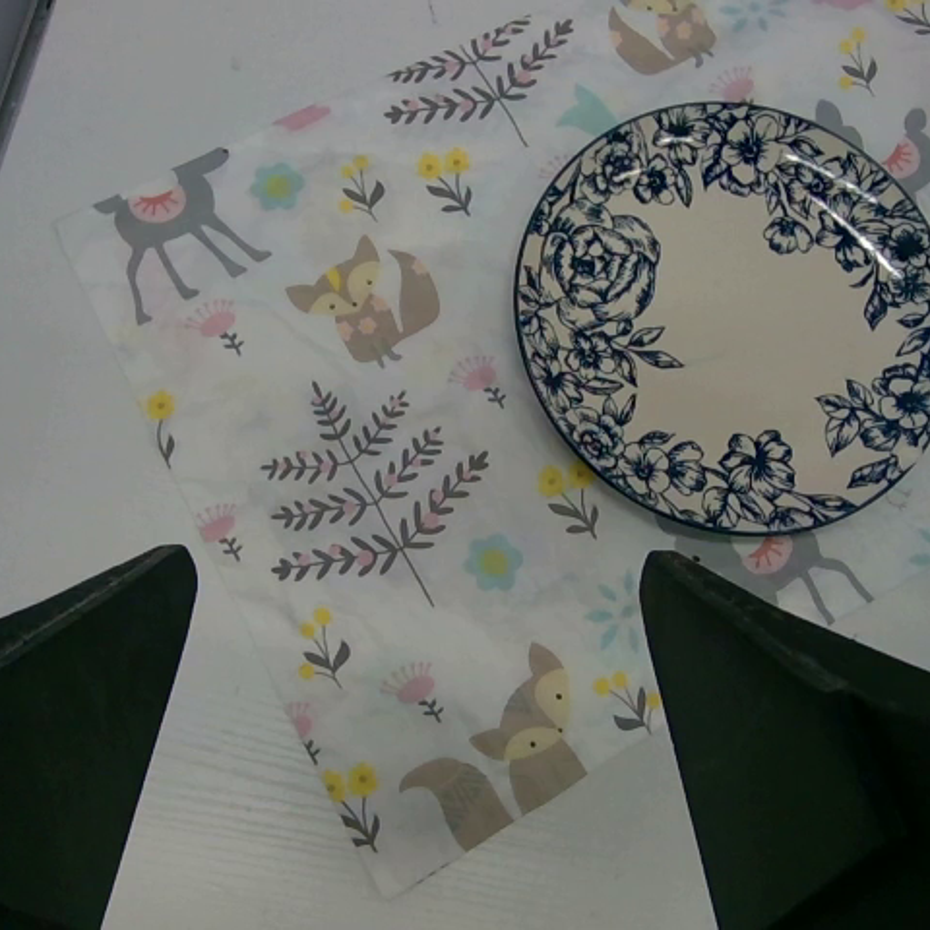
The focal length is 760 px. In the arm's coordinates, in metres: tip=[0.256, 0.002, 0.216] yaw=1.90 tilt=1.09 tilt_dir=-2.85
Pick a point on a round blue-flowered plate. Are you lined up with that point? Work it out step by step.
Round blue-flowered plate: pixel (735, 301)
Spot straight below the gripper: (402, 602)
Offset right in the picture ≈ 0.162 m
Offset up in the picture ≈ 0.147 m
Picture right, in the arm's axes = (cos(yaw), sin(yaw)) = (cos(1.90), sin(1.90)) = (-0.323, 0.946)
Picture up, in the arm's axes = (-sin(yaw), cos(yaw)) = (-0.946, -0.323)
Move = offset right · picture right + offset up · picture up = 0.162 · (-0.323, 0.946) + 0.147 · (-0.946, -0.323) = (-0.191, 0.106) m
Target = tip + move = (0.256, 0.002) + (-0.191, 0.106) = (0.065, 0.108) m
Distance to move = √((-0.191)² + 0.106²) = 0.218 m
Lined up (within 0.02 m)? 0.218 ≥ 0.02, so no
